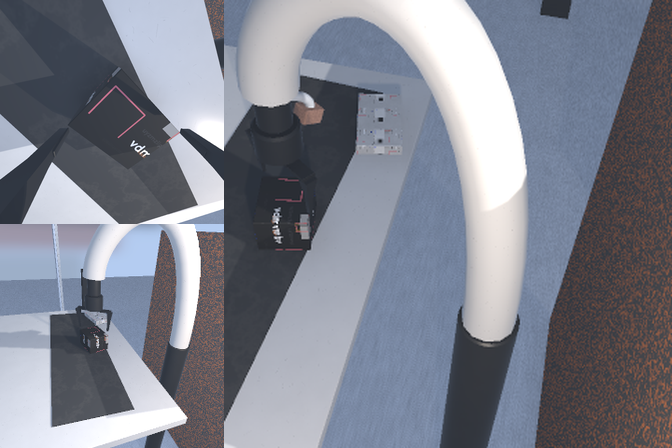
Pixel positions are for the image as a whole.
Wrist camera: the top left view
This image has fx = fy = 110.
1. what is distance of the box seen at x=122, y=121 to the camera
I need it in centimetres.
About 12.1 cm
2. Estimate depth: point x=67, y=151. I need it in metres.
About 0.217 m
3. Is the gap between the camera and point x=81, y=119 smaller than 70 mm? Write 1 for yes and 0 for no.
0
